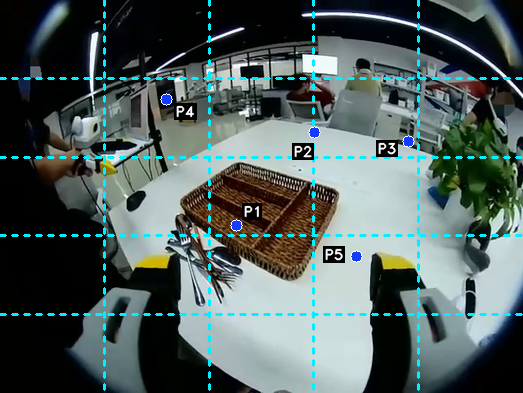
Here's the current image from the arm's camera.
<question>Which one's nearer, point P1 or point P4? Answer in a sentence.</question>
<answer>That would be point P1.</answer>
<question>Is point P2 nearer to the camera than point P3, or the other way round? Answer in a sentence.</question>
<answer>Point P2 is nearer the lens.</answer>
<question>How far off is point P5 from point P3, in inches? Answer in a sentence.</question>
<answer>The distance is about 114.3 in.</answer>
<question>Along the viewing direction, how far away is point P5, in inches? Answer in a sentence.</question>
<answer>Its depth is about 12.5 in.</answer>
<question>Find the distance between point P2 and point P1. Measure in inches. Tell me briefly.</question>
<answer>approx 31.5 in</answer>
